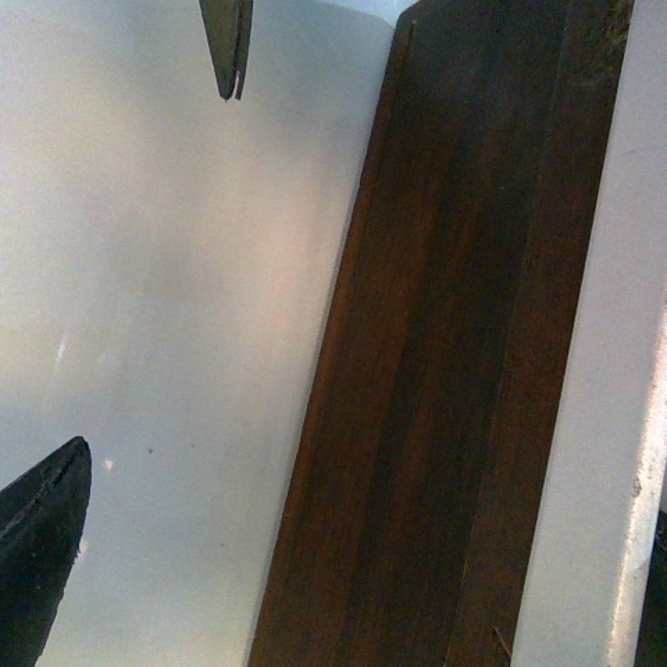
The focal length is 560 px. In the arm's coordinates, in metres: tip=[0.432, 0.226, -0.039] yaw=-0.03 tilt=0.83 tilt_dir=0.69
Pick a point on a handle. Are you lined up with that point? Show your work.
Handle: at (620, 348)
Going straight down, the gripper lands at: (71, 394)
Error right in the picture: about 0.020 m
Error up in the picture: about 0.023 m
Picture right, in the arm's axes = (cos(yaw), sin(yaw)) = (cos(-0.03), sin(-0.03)) = (1.000, -0.030)
Picture up, in the arm's axes = (-sin(yaw), cos(yaw)) = (0.030, 1.000)
Move = error right * picture right + error up * picture up = 0.020 * (1.000, -0.030) + 0.023 * (0.030, 1.000) = (0.021, 0.022) m
Goal = tip + move = (0.432, 0.226) + (0.021, 0.022) = (0.453, 0.248) m
Length of the move = sqrt(0.021^2 + 0.022^2) = 0.030 m
Lined up (within 0.02 m)? 0.030 >= 0.02, so no
